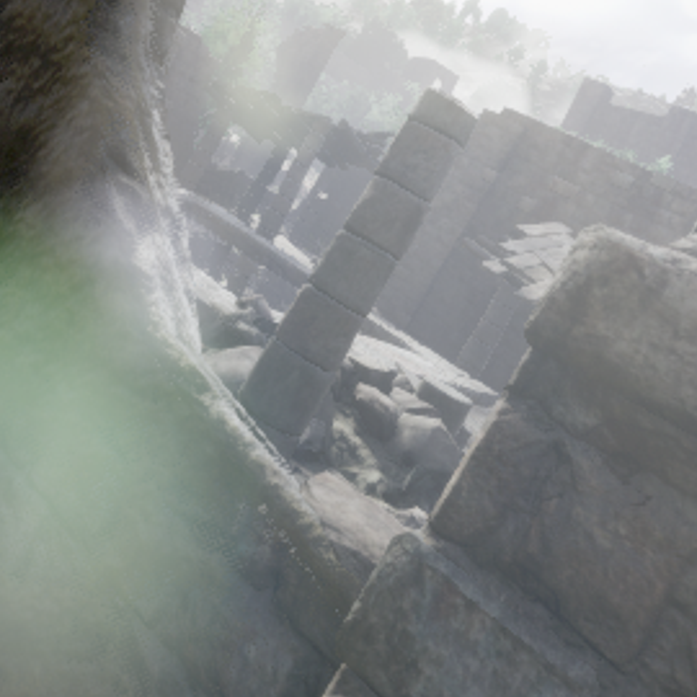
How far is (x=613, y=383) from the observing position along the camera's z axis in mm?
2408

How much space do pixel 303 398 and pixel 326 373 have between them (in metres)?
0.27

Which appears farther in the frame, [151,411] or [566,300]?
[151,411]

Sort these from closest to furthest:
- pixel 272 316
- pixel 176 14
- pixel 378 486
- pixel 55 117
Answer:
pixel 55 117
pixel 176 14
pixel 378 486
pixel 272 316

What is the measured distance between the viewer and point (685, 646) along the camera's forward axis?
7.67 feet

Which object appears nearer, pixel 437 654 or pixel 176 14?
pixel 437 654

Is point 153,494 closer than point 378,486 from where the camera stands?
Yes

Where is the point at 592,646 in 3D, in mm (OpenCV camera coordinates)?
(583, 709, 2428)

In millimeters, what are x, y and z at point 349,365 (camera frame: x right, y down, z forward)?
(-36, 115, 9439)

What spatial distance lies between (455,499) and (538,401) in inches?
14.6

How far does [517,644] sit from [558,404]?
622 millimetres

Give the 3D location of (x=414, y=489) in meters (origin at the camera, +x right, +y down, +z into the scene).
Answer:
(0.55, 1.23, 8.45)

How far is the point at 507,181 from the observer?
23.6 metres

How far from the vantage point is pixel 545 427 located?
250 cm

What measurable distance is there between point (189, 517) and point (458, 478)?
1.28 m

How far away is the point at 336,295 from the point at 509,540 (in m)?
4.07

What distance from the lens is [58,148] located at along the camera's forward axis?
4.03m

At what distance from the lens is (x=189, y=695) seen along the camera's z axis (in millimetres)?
3339

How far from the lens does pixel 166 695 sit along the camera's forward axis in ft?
11.1

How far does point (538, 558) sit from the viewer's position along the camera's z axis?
2.49 metres

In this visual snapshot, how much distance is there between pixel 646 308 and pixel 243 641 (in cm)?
187

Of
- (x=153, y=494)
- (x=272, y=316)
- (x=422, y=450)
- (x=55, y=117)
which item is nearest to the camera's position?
(x=153, y=494)

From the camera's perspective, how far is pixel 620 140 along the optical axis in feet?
149
